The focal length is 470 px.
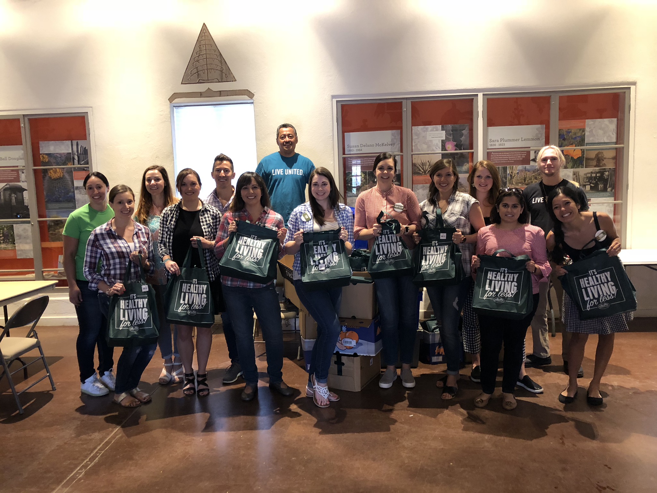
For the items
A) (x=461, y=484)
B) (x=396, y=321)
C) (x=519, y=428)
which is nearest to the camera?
(x=461, y=484)

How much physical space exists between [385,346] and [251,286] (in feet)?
3.75

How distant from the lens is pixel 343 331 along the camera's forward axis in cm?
361

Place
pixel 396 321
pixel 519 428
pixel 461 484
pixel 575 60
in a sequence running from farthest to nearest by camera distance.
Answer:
pixel 575 60
pixel 396 321
pixel 519 428
pixel 461 484

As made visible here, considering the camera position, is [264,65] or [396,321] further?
[264,65]

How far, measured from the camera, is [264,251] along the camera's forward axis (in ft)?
10.2

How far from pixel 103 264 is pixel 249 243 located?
41.8 inches

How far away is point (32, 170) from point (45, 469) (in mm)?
4483

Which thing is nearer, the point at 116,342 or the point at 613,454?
the point at 613,454

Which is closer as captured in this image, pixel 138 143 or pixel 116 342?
pixel 116 342

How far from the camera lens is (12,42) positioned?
18.7ft

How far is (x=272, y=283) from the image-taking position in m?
3.41

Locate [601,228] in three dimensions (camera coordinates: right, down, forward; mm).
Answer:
(1817, -121, 3096)

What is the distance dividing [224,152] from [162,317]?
2938 millimetres

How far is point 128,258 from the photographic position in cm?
326

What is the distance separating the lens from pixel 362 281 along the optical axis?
11.8 ft

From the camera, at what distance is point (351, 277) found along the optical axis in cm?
316

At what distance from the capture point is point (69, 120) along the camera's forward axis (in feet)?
19.1

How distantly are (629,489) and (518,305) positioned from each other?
1083mm

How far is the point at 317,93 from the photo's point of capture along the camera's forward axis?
558 centimetres

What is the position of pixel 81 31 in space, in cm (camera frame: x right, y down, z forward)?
(-298, -260, 563)

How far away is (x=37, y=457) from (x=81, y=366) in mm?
946

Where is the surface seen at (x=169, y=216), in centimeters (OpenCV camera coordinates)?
(-115, -22, 337)
